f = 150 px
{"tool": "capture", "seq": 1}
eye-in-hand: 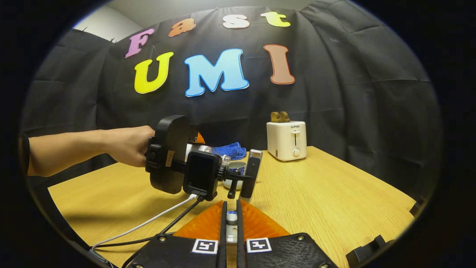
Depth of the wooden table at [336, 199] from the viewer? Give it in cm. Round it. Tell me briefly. Depth: 21 centimetres.
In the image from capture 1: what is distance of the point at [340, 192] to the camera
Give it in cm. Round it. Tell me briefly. Somewhere near 23 centimetres.
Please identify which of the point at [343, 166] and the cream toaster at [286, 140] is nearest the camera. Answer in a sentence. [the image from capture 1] It's the point at [343, 166].
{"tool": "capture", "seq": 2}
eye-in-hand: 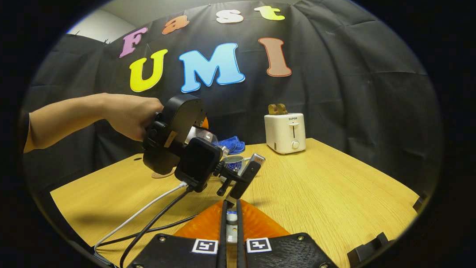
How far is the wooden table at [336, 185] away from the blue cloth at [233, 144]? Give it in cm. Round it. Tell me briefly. ~45 centimetres
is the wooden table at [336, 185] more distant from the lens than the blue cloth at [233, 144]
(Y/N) N
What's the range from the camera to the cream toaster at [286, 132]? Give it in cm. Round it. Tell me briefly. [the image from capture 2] Around 48 centimetres.
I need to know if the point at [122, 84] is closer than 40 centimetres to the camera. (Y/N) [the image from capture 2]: N
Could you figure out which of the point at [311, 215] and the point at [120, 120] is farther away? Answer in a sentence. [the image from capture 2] The point at [311, 215] sits farther back.
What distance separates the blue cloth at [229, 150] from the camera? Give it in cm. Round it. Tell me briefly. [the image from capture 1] Around 65 centimetres.
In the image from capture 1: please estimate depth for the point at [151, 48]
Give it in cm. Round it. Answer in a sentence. I'd estimate 69 centimetres.
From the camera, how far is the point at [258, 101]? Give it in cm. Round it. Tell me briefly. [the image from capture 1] Roughly 71 centimetres.
